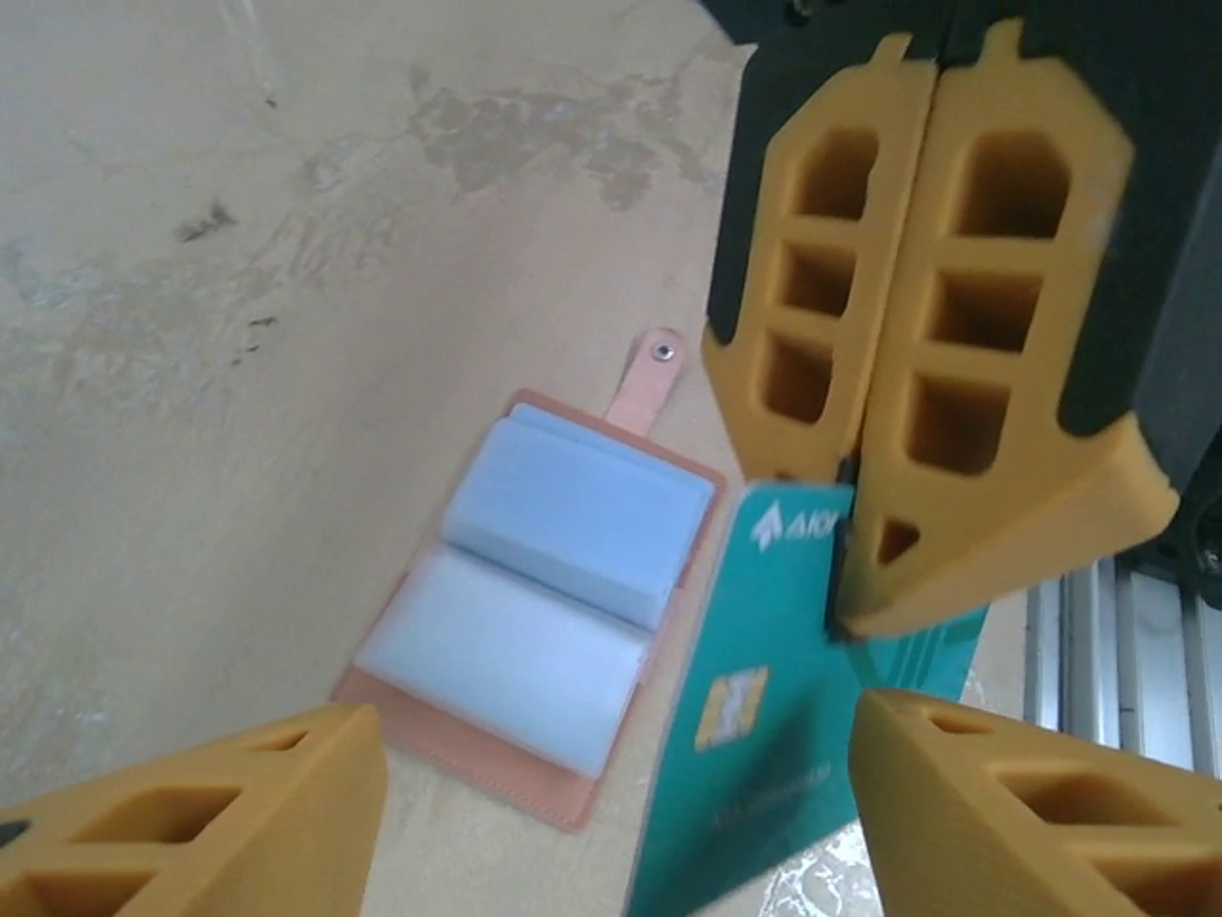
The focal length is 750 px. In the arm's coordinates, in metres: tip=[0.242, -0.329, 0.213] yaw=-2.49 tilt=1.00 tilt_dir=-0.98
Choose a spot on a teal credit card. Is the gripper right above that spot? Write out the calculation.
Teal credit card: pixel (753, 788)
Spot straight below the gripper: (556, 835)
Offset right in the picture: about 0.018 m
Offset up in the picture: about -0.006 m (as if seen from straight overhead; perspective puts the point's pixel above the landing spot)
Picture right, in the arm's axes = (cos(yaw), sin(yaw)) = (cos(-2.49), sin(-2.49)) = (-0.795, -0.606)
Picture up, in the arm's axes = (-sin(yaw), cos(yaw)) = (0.606, -0.795)
Move = offset right * picture right + offset up * picture up = 0.018 * (-0.795, -0.606) + (-0.006) * (0.606, -0.795) = (-0.018, -0.006) m
New position = tip + move = (0.242, -0.329) + (-0.018, -0.006) = (0.224, -0.335) m
Distance to move = sqrt((-0.018)^2 + (-0.006)^2) = 0.019 m
Lined up (within 0.02 m)? 0.019 < 0.02, so yes
